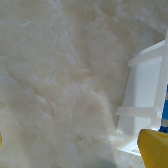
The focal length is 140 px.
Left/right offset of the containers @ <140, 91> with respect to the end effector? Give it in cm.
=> right by 10.6
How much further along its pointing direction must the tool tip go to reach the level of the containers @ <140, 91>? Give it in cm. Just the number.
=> 11.0
